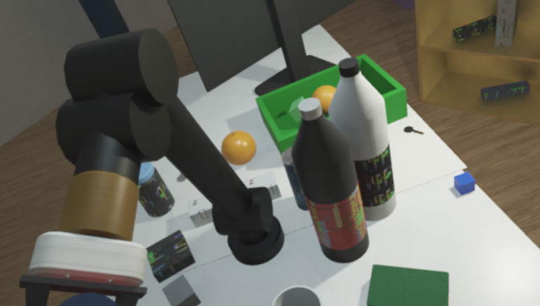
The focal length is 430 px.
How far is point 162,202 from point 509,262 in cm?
66.7

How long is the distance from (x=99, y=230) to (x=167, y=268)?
0.467 metres

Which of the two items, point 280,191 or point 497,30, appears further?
point 497,30

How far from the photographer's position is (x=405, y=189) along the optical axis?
2.743ft

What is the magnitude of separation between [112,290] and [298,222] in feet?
1.662

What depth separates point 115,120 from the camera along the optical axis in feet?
1.384

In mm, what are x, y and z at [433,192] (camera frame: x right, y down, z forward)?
(307, 75, 814)

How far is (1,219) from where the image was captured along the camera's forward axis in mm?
2296

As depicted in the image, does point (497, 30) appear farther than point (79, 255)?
Yes

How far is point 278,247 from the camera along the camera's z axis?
795 millimetres

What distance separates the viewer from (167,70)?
0.469 m

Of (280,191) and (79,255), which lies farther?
(280,191)

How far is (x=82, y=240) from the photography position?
370 mm

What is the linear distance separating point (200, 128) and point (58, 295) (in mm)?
1574

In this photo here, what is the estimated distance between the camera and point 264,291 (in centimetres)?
75.2

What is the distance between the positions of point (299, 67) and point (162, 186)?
497mm

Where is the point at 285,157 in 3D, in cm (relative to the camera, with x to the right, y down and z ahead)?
(2.8, 0.8, 79.3)

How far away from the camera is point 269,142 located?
106.2 centimetres

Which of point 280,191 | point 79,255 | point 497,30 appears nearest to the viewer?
point 79,255

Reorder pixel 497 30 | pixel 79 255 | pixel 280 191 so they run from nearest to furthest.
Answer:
pixel 79 255 < pixel 280 191 < pixel 497 30

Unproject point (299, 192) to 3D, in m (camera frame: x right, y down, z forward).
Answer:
(0.056, 0.075, 0.824)

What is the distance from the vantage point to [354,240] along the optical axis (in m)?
0.717

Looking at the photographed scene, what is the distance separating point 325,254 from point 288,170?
6.42 inches
